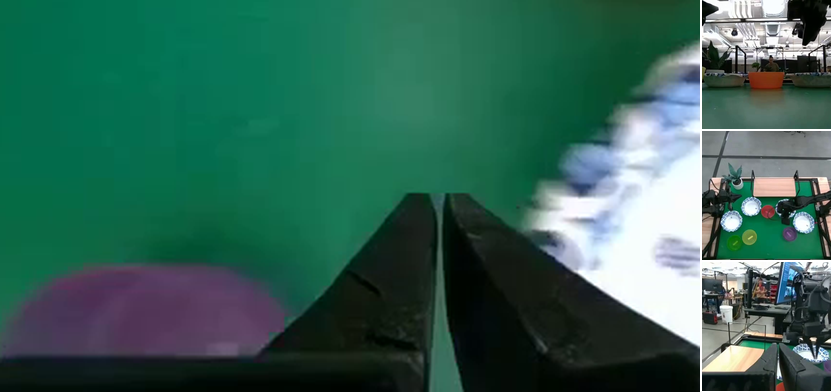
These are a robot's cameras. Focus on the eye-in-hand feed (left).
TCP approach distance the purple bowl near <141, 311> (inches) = 4.2
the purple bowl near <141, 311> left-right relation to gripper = left
